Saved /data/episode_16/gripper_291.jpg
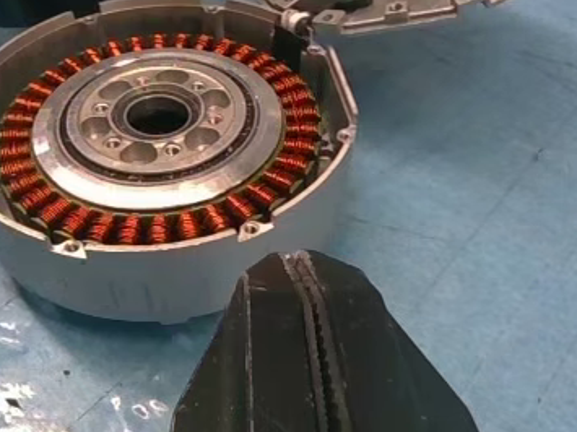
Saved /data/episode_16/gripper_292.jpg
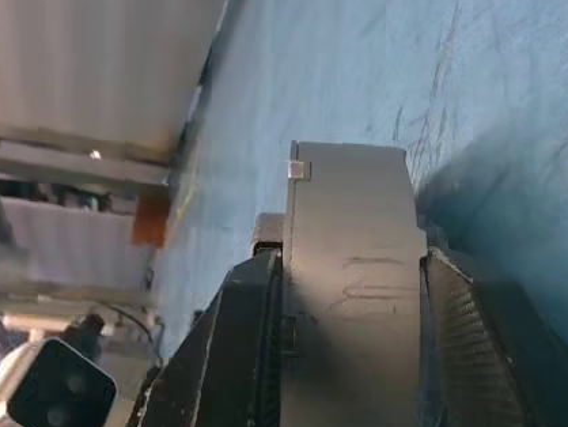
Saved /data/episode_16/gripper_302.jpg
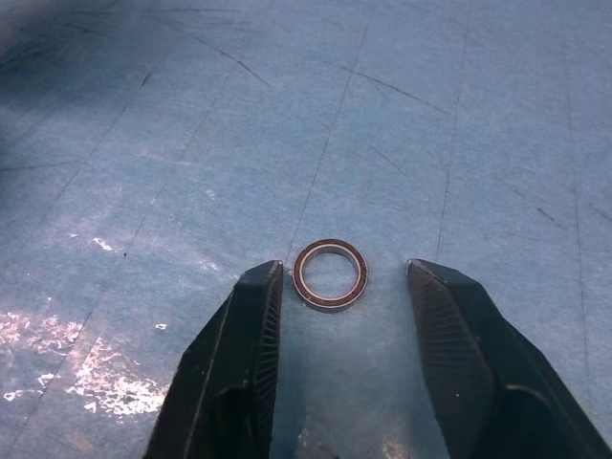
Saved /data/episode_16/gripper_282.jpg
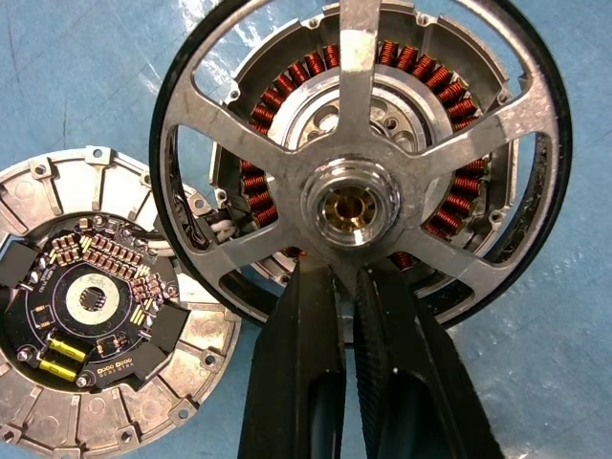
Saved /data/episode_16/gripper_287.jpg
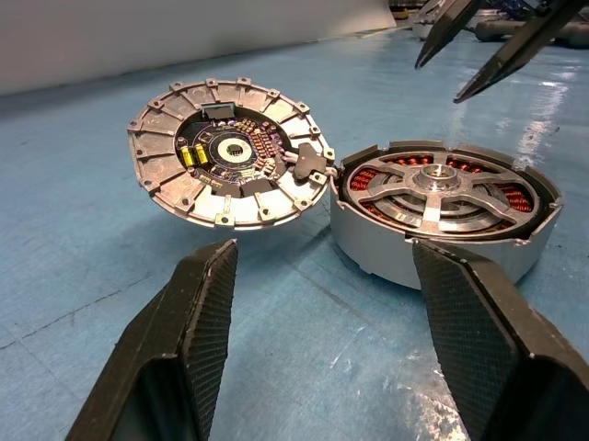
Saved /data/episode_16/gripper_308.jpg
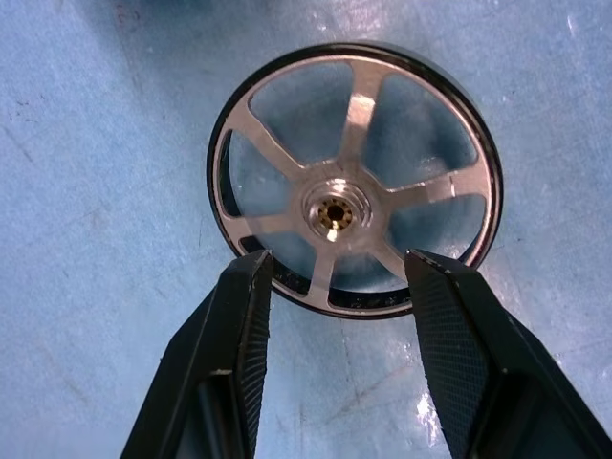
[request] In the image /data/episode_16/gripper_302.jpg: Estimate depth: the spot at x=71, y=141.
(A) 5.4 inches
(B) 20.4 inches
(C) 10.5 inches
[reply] (A)
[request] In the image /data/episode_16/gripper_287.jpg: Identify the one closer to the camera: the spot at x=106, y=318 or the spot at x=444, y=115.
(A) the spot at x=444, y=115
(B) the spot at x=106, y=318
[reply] (B)
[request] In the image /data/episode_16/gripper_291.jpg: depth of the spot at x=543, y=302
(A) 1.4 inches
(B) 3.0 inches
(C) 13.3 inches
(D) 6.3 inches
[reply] (D)
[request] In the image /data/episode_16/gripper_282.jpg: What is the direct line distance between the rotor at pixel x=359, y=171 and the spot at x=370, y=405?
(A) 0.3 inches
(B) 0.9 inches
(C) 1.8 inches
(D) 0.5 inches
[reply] (C)
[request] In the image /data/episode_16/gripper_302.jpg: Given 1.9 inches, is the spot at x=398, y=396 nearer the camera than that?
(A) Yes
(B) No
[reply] (B)
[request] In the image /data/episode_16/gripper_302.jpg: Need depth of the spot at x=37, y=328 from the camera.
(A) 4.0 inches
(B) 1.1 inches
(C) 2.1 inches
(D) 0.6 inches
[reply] (A)
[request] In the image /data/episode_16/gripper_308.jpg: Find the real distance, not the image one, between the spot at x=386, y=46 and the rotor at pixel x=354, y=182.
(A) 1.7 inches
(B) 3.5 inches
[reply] (A)
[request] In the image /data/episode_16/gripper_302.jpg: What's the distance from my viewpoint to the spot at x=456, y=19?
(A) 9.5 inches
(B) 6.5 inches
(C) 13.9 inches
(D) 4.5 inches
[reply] (B)
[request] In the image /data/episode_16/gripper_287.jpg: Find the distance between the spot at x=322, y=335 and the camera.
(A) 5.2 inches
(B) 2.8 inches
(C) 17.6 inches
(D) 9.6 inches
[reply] (A)
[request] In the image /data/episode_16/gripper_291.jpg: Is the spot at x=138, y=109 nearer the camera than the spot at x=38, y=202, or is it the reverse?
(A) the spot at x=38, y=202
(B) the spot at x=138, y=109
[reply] (A)
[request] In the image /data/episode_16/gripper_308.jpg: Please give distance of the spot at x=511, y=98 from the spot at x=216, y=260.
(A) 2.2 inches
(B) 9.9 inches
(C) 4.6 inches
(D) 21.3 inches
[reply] (C)
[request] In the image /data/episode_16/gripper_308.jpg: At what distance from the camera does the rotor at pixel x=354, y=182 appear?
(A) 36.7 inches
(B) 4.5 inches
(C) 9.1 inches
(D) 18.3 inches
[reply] (B)
